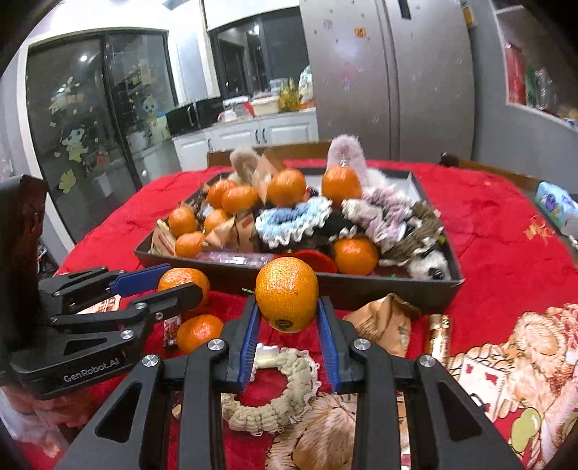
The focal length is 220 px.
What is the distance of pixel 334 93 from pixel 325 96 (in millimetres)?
48

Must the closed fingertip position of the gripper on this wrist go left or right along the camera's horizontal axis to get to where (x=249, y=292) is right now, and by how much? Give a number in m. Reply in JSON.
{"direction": "left", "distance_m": 0.034}

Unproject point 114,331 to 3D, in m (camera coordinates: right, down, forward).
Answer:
(-0.085, 0.042, 0.078)

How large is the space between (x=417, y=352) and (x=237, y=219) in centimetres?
17.3

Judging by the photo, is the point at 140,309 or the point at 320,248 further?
the point at 320,248

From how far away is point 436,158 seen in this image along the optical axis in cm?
93.5

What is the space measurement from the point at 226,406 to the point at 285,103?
1716 millimetres

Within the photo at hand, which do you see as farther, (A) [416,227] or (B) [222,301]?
(B) [222,301]

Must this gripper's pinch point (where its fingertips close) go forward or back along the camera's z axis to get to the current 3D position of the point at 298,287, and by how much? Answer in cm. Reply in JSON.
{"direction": "back", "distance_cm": 2.6}

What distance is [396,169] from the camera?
0.898 feet

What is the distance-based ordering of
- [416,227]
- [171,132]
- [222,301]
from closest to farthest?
[416,227]
[222,301]
[171,132]

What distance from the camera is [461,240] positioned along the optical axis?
7.80 inches

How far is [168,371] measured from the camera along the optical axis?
0.065m

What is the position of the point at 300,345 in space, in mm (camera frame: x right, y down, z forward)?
(9, 70, 146)

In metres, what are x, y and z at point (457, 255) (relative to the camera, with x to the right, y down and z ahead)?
(0.176, 0.010, 0.183)

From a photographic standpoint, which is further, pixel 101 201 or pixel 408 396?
pixel 101 201

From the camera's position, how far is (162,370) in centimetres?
6.3

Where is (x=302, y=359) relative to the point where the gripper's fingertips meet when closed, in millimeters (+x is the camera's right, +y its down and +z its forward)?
(8, 37, 1)

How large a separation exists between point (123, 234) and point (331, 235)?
370 millimetres

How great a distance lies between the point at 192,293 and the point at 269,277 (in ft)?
0.216

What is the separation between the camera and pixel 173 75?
1.509 m

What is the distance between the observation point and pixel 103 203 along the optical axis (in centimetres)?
123.8

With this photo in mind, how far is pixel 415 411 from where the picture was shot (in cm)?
5.1

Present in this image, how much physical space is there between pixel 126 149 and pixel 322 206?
73.25 inches

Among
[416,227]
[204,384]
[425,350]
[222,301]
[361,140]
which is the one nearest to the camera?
[204,384]

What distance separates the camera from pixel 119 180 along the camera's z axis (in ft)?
4.404

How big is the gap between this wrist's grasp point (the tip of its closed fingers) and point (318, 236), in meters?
0.062
